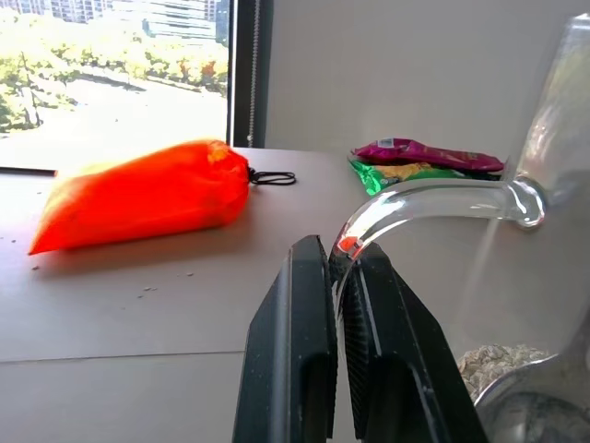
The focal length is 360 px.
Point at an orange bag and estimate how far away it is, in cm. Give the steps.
Pixel: (139, 194)
Endpoints: (43, 208), (248, 176)
Apparent size = sqrt((248 - 43)^2 + (208 - 176)^2) = 207 px
Actual size ≈ 16.3 cm
Depth = focal length * actual size / apparent size = 360 * 16.3 / 207 = 28.3 cm
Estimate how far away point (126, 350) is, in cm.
18.0
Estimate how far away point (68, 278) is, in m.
0.23
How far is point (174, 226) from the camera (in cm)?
27.9
